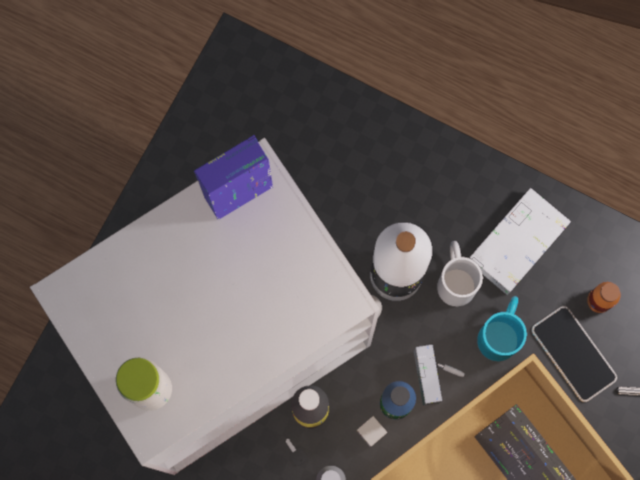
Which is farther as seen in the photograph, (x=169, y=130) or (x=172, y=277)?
(x=169, y=130)

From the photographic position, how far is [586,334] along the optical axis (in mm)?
2451

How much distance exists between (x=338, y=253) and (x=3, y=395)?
57.79 inches

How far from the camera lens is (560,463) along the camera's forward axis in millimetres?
2351

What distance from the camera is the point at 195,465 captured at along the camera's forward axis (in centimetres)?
242.0

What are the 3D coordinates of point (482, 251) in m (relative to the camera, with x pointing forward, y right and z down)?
(2.447, 0.274, 0.019)

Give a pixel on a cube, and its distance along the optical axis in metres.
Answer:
(371,431), 2.394 metres

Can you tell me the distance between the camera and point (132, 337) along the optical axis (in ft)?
6.64

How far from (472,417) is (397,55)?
48.44 inches

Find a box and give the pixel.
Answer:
[235, 177]

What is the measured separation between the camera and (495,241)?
8.040 ft

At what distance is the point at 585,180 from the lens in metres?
3.36

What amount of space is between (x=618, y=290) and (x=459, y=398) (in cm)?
32.0

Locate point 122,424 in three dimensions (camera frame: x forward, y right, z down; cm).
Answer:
(200.1, -27.2, 25.4)

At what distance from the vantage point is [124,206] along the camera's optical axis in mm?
2504

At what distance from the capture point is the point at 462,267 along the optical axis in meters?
2.45

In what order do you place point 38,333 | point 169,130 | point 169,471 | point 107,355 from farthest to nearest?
point 38,333
point 169,130
point 169,471
point 107,355

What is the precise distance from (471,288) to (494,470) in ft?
1.01

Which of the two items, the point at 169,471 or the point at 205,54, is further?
the point at 205,54
